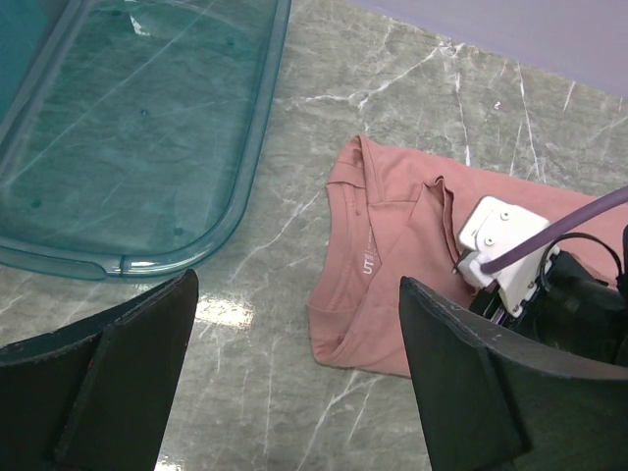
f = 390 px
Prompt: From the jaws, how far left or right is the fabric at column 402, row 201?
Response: right: 100 mm

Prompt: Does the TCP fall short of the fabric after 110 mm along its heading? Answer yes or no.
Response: yes

